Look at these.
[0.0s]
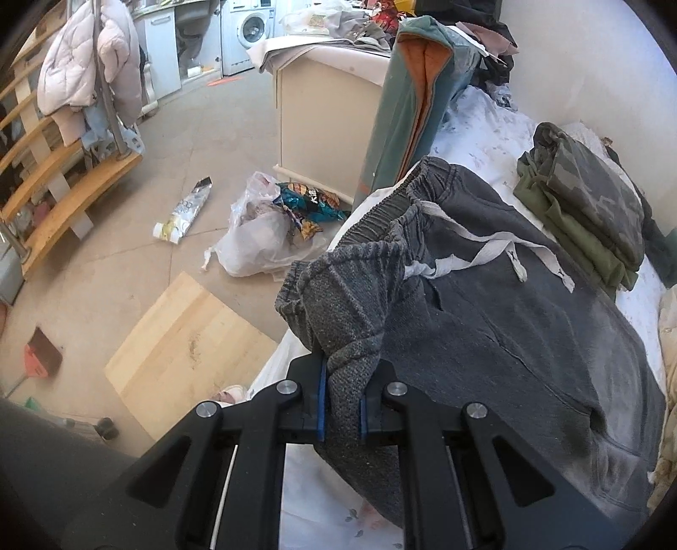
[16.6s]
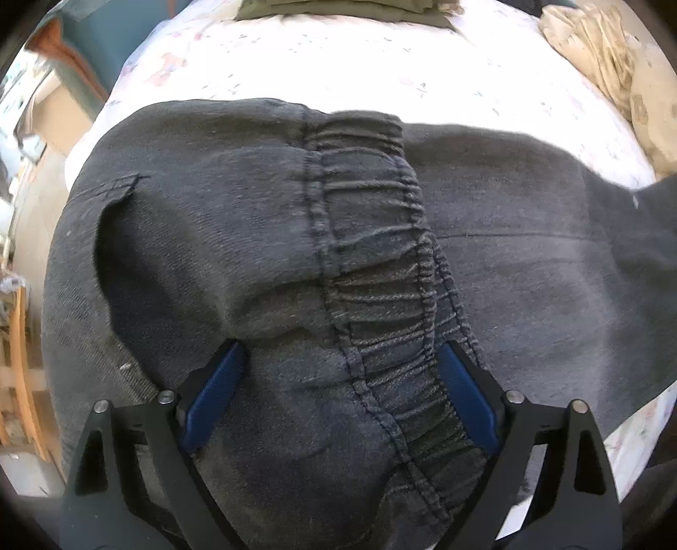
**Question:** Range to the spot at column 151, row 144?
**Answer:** about 4.6 inches

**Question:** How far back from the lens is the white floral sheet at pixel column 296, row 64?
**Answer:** about 7.3 inches

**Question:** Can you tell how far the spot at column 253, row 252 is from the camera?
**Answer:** about 3.9 inches

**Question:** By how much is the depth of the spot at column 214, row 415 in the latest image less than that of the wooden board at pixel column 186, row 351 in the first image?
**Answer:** 16.7 inches

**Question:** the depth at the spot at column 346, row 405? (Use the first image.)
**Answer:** about 3.2 inches

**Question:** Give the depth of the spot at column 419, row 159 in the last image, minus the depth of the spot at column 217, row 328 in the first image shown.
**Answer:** -15.7 inches

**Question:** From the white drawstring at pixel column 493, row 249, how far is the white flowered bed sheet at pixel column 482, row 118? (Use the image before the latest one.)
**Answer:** about 21.2 inches

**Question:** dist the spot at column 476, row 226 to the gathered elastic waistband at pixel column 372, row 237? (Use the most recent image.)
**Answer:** about 2.8 inches

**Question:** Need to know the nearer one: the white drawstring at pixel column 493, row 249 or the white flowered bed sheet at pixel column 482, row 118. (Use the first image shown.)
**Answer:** the white drawstring

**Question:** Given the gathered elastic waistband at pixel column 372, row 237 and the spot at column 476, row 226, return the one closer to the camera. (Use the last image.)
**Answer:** the gathered elastic waistband at pixel column 372, row 237

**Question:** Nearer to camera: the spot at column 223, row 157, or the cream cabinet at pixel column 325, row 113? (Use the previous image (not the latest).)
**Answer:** the cream cabinet at pixel column 325, row 113

